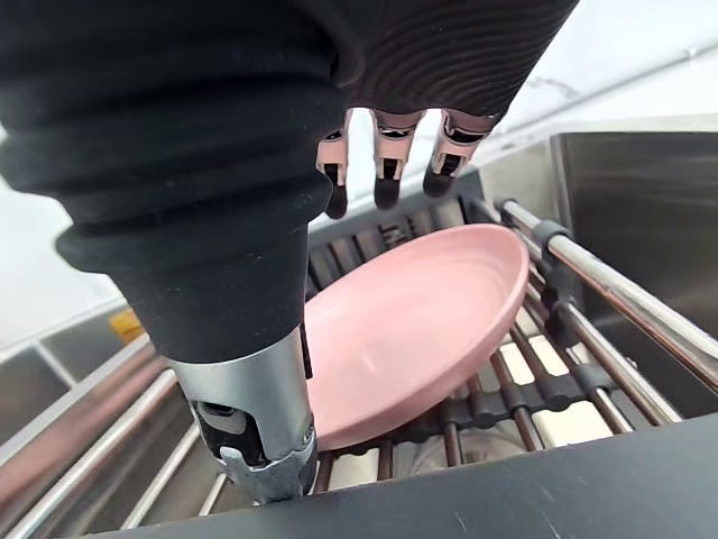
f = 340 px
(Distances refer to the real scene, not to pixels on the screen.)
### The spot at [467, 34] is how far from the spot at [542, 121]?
Approx. 0.445 m.

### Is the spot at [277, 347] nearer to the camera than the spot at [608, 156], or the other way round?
The spot at [277, 347].

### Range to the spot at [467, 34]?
Approx. 0.069 m.

